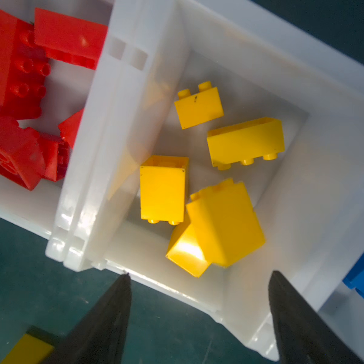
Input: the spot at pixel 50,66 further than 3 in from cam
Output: yes
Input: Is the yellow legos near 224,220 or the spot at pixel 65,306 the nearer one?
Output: the yellow legos near 224,220
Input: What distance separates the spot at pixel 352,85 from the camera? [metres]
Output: 0.076 m
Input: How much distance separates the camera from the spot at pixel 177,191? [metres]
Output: 0.145 m
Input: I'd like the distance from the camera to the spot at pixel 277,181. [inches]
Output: 6.2 in
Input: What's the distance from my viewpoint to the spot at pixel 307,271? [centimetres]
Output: 10.2 cm
